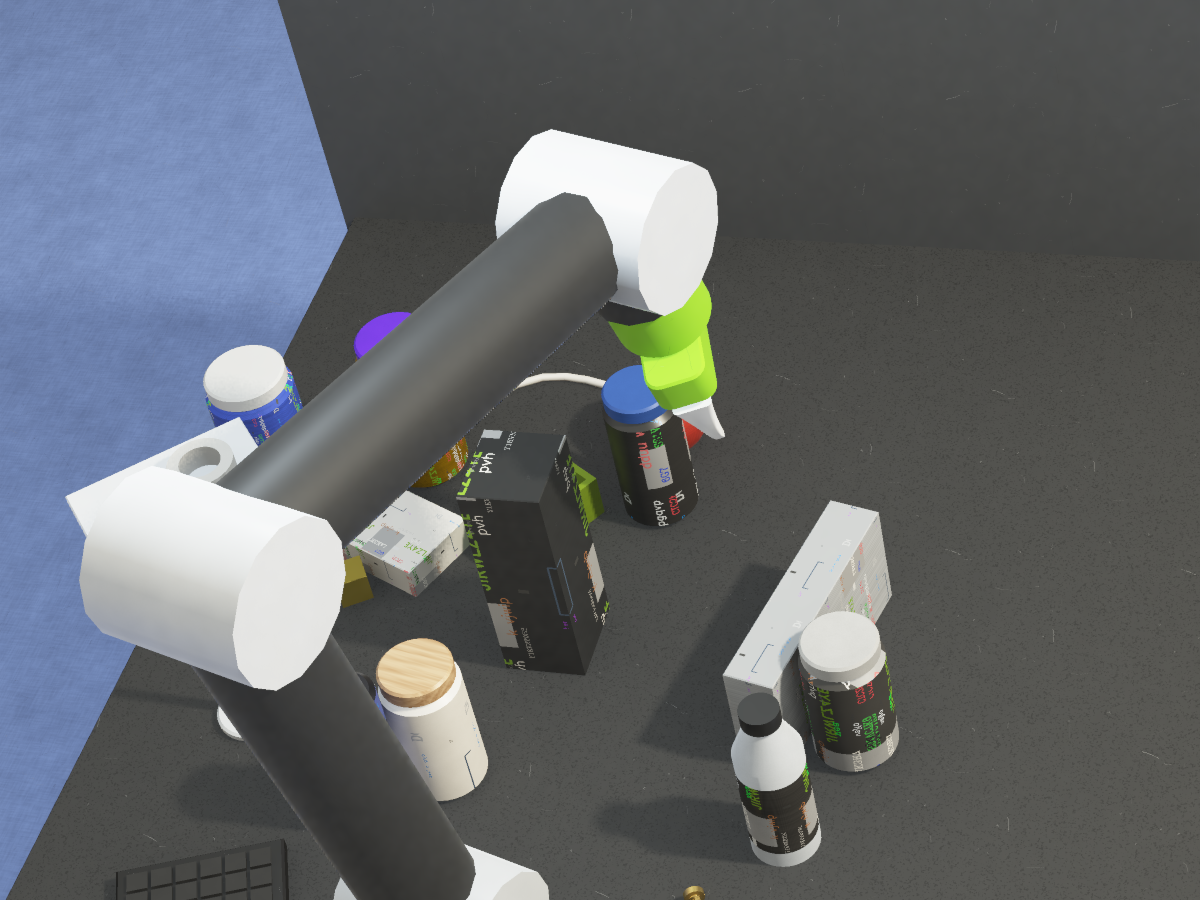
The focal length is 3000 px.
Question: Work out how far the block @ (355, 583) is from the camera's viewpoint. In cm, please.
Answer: The camera is separated from the block @ (355, 583) by 243 cm.

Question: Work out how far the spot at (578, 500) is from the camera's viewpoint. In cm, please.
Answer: The camera is separated from the spot at (578, 500) by 230 cm.

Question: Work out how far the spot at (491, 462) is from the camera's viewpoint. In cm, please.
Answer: The camera is separated from the spot at (491, 462) by 225 cm.

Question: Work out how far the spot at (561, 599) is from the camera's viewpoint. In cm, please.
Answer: The camera is separated from the spot at (561, 599) by 228 cm.

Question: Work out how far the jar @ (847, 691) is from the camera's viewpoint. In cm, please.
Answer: The camera is separated from the jar @ (847, 691) by 215 cm.

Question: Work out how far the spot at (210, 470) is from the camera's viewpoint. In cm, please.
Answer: The camera is separated from the spot at (210, 470) by 221 cm.

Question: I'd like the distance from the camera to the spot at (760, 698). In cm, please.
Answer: Looking through the camera, the spot at (760, 698) is about 210 cm away.

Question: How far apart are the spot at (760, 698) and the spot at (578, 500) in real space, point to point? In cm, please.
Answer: The distance of the spot at (760, 698) from the spot at (578, 500) is about 27 cm.

